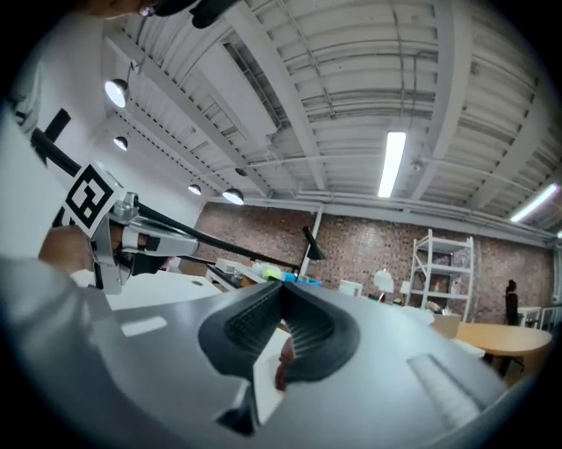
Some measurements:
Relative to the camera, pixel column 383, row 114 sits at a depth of 1213 mm.
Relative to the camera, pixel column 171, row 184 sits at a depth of 4409 mm.
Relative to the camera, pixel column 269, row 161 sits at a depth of 2512 mm.
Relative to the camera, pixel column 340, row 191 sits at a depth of 3132 mm.
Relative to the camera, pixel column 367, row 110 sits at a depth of 1267 mm.
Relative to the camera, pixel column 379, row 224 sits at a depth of 2439 mm.
